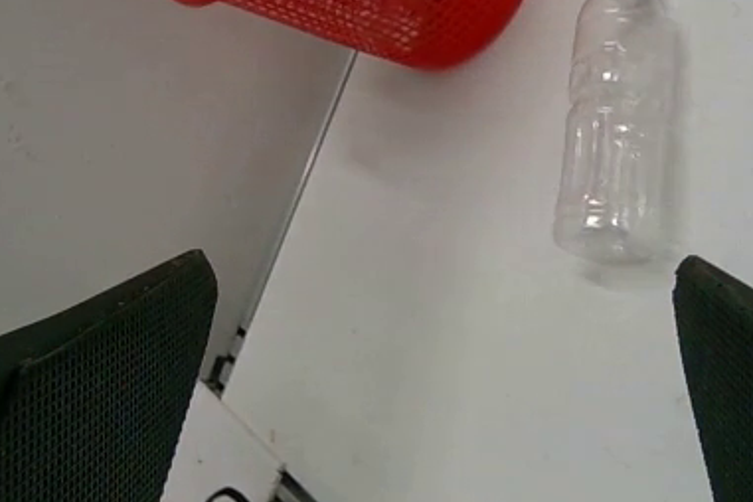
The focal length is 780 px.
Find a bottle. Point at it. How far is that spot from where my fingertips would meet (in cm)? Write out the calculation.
Where the fingertips would meet: pixel (442, 274), depth ≈ 14.9 cm
Bottle: pixel (613, 206), depth ≈ 49.9 cm
Ahead = object depth − fingertip depth = 49.9 − 14.9 = 35.0 cm
Right of the fingertips ≈ 9.5 cm
Down from the fingertips ≈ -0.5 cm
Straight-line distance = √(ahead² + right² + down²) = √(35.0² + 9.5² + (-0.5)²) = 36.3 cm
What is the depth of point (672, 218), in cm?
47.8
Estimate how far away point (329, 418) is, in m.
0.640
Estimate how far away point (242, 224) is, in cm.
83.2
